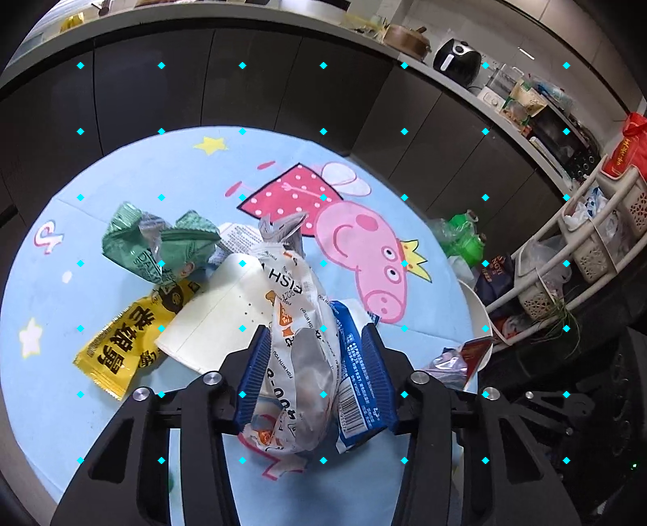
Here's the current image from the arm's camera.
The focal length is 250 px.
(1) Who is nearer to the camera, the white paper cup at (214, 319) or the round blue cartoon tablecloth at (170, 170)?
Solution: The white paper cup.
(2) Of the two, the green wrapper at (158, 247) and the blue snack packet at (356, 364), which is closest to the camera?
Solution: The green wrapper.
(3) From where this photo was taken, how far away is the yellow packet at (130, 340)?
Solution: 128 millimeters.
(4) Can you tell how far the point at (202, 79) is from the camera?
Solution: 513 millimeters.
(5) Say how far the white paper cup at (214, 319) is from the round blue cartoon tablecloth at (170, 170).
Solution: 226 millimeters.
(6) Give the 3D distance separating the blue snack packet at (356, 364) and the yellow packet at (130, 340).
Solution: 149 millimeters.
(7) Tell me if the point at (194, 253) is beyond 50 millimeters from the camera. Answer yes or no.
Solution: Yes.
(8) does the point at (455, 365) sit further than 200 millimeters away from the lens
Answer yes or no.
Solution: No.
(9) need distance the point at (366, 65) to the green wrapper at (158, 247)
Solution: 1300 millimeters.
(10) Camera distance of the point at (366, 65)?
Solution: 886 millimeters.
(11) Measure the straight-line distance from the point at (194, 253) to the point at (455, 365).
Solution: 168 millimeters.
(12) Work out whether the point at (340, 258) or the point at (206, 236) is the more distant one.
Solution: The point at (340, 258).
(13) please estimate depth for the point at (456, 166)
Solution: 1081 millimeters.
